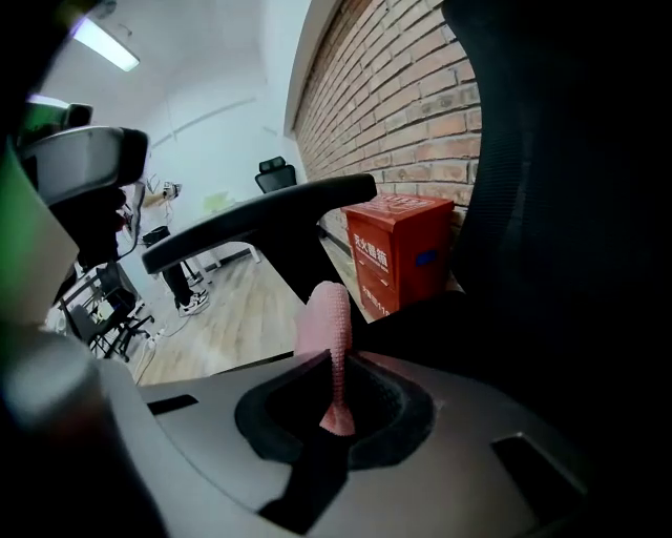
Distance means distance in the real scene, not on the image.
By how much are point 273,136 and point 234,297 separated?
7.139ft

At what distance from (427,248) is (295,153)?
7.552ft

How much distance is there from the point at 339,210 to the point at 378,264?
932mm

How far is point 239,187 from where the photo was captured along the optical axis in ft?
6.13

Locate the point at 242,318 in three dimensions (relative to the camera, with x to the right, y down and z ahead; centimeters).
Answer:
(-70.0, 33.7, 103.7)

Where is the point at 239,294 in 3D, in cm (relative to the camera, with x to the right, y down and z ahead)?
(-91.5, 20.4, 134.4)

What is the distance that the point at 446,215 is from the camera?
34.7cm

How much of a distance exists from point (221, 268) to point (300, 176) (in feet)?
6.04

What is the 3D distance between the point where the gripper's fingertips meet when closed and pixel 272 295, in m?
1.22

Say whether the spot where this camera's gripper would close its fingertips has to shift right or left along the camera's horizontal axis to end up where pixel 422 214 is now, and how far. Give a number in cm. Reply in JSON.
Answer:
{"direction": "right", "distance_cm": 20.0}

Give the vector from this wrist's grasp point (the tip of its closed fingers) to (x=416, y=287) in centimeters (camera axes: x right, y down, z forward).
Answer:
(24.6, -0.9, 34.3)

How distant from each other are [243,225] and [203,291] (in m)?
2.23

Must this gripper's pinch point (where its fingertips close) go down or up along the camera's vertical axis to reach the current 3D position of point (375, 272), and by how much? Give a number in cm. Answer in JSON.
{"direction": "up", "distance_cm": 5.4}

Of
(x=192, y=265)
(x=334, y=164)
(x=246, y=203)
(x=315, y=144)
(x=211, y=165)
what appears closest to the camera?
(x=246, y=203)

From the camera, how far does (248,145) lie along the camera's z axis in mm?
1663

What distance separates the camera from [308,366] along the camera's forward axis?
3.39 inches

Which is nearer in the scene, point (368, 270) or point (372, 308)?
point (368, 270)

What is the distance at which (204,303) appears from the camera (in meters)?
1.38

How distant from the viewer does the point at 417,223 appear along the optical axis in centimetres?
32.9

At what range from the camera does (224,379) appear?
0.06m

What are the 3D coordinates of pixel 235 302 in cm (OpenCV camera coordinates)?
(-90.1, 25.8, 125.2)

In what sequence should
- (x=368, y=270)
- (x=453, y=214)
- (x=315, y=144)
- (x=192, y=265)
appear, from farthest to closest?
1. (x=192, y=265)
2. (x=315, y=144)
3. (x=368, y=270)
4. (x=453, y=214)

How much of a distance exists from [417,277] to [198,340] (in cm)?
145.3

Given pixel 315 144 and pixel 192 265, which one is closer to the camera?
pixel 315 144

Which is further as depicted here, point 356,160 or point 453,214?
point 356,160

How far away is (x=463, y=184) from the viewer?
0.30m

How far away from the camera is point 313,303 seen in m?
0.12
